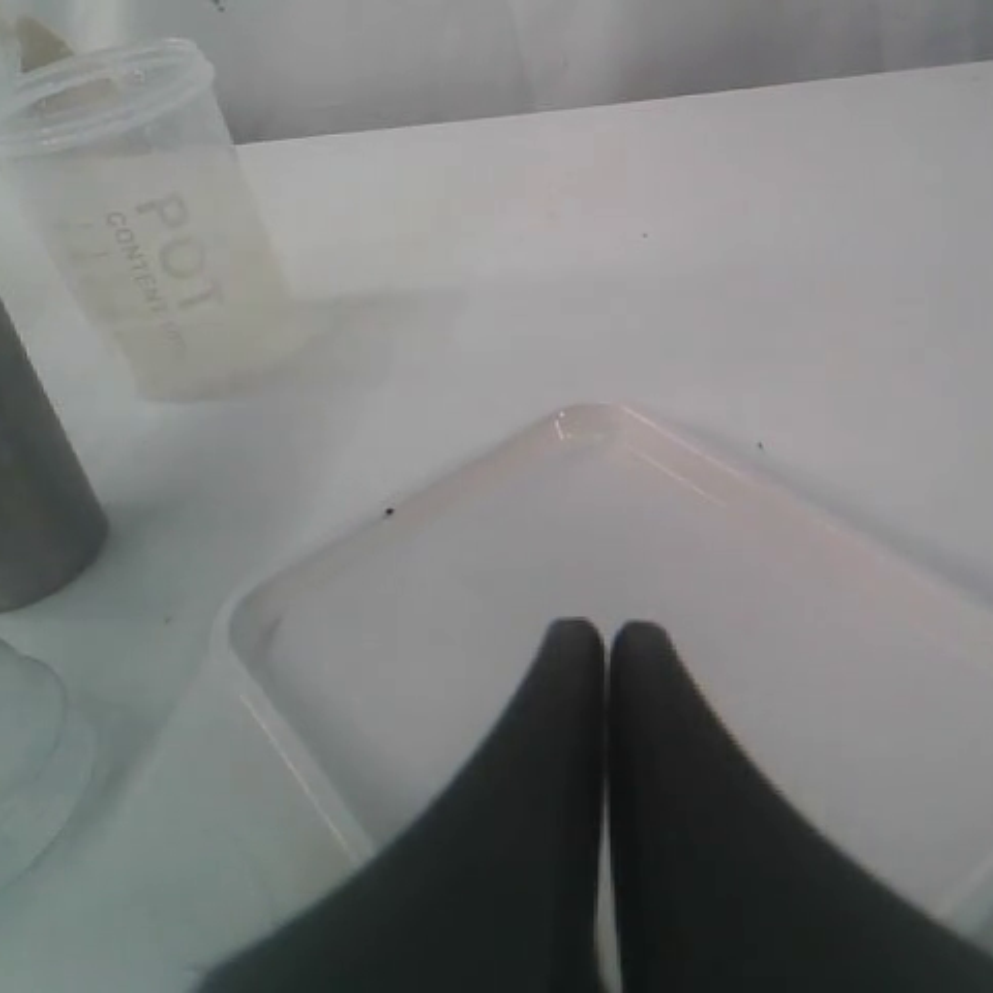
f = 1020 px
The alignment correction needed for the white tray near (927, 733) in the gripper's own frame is 94mm to the right and 99mm down.
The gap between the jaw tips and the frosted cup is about 392mm.
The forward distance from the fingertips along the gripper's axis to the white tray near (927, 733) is 138mm.
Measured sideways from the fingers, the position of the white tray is 94mm to the right.
